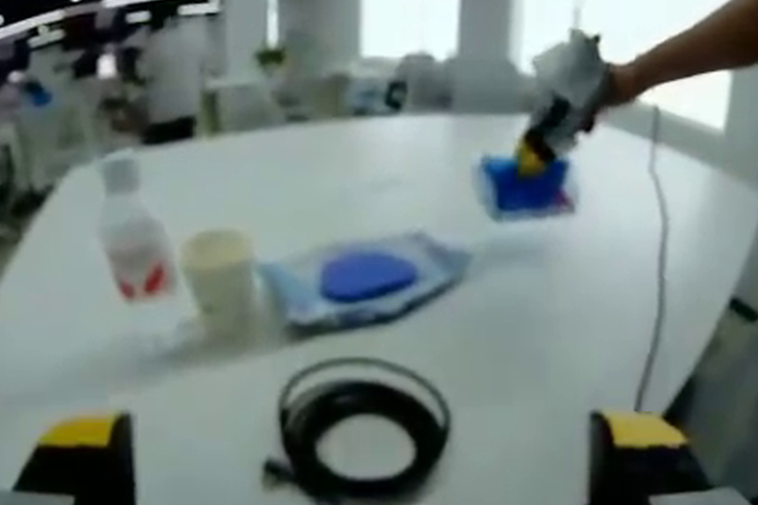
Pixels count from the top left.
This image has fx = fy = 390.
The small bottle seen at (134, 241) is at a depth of 10.4 in.
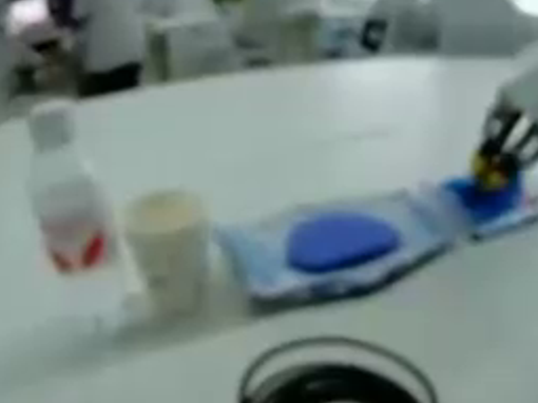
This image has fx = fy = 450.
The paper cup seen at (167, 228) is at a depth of 11.8 in.
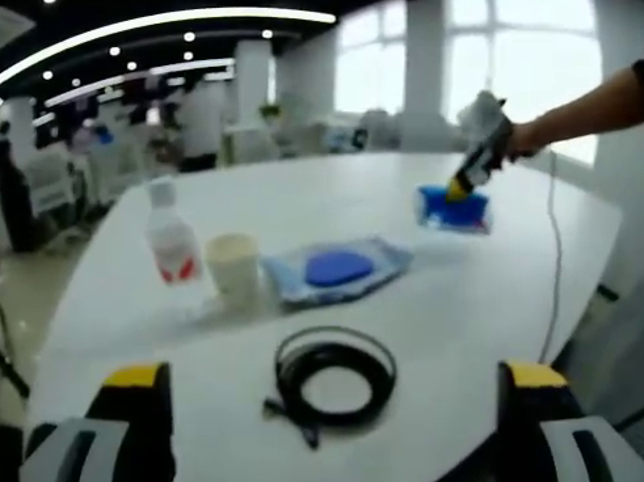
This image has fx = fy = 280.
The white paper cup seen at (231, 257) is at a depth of 12.1 in.
